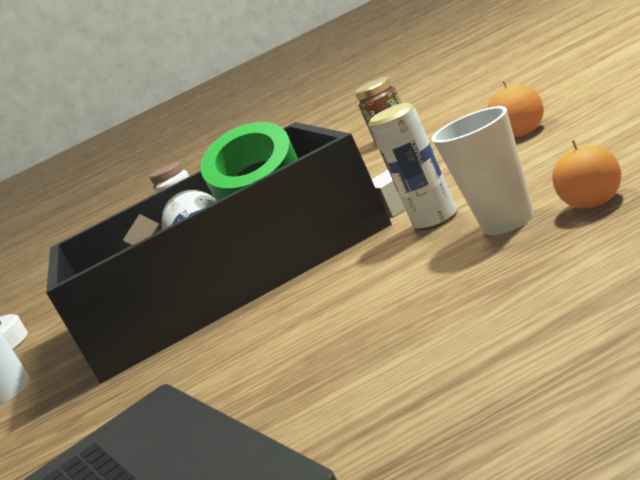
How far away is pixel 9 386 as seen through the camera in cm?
105.8

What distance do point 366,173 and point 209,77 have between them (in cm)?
341.1

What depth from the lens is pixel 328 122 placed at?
1819 millimetres

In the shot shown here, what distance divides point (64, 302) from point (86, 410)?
4.68 inches

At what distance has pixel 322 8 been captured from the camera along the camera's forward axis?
434.7cm

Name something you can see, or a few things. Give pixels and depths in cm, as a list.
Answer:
- can [413,166]: 93.1 cm
- cup [487,169]: 82.7 cm

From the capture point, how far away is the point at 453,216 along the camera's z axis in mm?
963

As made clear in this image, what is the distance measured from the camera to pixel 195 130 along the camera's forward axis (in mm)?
2680

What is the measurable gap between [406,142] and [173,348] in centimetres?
34.3

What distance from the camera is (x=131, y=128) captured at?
371.0cm

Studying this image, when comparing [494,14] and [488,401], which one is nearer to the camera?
[488,401]

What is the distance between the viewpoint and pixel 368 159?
137.4cm

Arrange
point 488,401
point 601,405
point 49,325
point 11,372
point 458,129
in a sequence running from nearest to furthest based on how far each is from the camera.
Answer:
1. point 601,405
2. point 488,401
3. point 458,129
4. point 11,372
5. point 49,325

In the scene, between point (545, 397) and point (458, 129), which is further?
point (458, 129)

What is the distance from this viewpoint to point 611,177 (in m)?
0.79

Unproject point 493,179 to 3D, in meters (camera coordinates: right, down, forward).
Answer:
(0.166, -0.058, 0.831)

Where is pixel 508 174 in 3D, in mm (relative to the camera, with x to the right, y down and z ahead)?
(180, -63, 834)

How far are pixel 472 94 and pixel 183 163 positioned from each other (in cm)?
92.6
